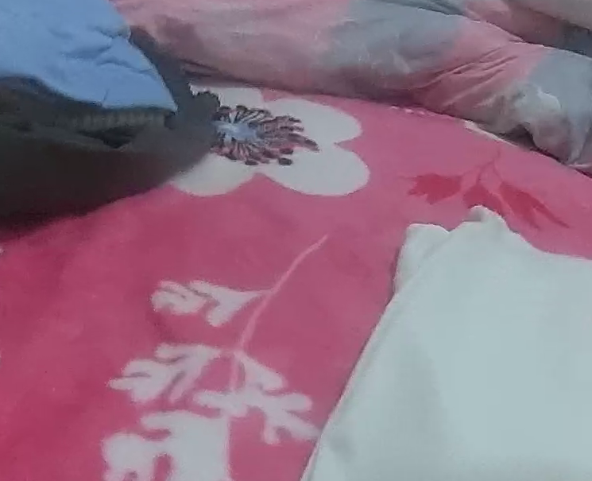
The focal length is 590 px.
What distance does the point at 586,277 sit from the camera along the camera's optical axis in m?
0.31

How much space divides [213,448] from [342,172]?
11.54 inches

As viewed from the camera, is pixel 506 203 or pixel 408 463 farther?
pixel 506 203

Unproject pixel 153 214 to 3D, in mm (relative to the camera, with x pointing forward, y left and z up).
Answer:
(314, 76, 16)

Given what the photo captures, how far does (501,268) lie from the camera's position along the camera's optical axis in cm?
29.1

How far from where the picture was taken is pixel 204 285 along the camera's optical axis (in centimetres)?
26.2

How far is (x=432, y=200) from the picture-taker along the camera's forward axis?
1.412 ft

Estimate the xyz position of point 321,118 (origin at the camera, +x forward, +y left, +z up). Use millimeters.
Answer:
(543, -20, 113)

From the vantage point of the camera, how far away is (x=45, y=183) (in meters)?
0.28

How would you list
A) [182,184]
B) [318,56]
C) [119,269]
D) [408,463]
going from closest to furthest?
1. [408,463]
2. [119,269]
3. [182,184]
4. [318,56]

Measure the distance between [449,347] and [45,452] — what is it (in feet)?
0.47

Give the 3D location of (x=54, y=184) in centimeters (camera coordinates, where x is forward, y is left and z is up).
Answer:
(28.5, 12.3, 3.3)

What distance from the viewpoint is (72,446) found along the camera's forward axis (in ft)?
0.55

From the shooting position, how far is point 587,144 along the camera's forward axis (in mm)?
599

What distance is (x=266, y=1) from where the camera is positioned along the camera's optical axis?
0.57 metres

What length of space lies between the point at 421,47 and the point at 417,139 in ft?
0.47

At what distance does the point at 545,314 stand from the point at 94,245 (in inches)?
8.45

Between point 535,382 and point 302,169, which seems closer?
point 535,382

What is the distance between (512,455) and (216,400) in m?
0.10

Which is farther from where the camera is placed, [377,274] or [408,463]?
[377,274]

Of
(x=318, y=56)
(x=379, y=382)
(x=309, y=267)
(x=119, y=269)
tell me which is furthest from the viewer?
(x=318, y=56)

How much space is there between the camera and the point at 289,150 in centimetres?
46.1

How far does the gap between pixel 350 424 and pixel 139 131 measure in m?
0.24
